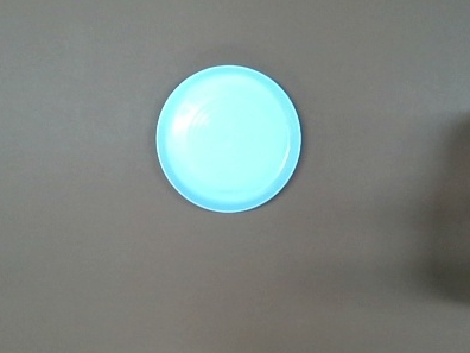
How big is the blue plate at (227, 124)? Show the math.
Physical size: about 18.6 cm
Opposite edges: (229, 65), (229, 212)
Size in the image = 212 - 65 = 147 px
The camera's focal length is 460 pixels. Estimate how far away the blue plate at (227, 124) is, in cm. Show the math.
Distance = focal length * physical size / size in the image = 460 * 18.6 / 147 = 58.2 cm
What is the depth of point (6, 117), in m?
0.616
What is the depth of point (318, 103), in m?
0.594
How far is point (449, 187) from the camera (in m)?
0.601
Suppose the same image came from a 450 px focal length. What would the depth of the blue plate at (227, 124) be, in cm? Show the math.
Distance = focal length * physical size / size in the image = 450 * 18.6 / 147 = 56.9 cm
